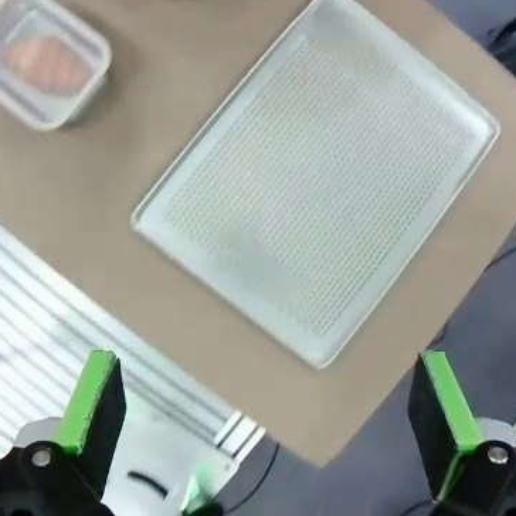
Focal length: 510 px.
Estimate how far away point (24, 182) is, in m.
0.62
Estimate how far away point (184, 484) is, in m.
0.66
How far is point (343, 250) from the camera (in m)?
0.64
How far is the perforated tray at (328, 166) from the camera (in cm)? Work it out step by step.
Real size ≈ 30.9 cm
Opposite edges: (225, 99), (416, 251)
Size in pixels = √((416 - 225)² + (251 - 99)²) = 244 px
Depth = focal length × real size / size in pixels = 510 × 30.9 / 244 = 64.6 cm
